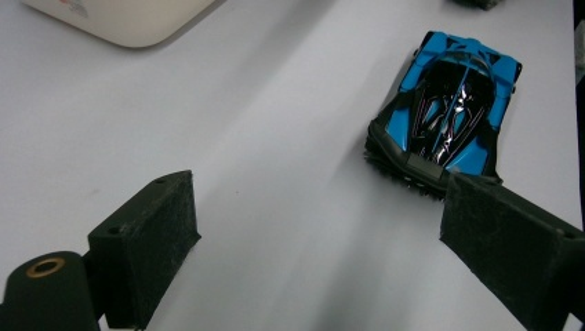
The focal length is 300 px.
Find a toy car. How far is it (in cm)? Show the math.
Pixel: (433, 131)
Edges: (388, 104), (499, 125)
Size in the image = √((499 − 388)² + (125 − 104)²) = 113 px
Physical size ≈ 6.3 cm
Depth = focal length × physical size / size in the image = 300 × 6.3 / 113 = 16.7 cm
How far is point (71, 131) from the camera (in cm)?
19.3
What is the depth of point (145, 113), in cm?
20.1
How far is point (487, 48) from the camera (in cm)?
21.6
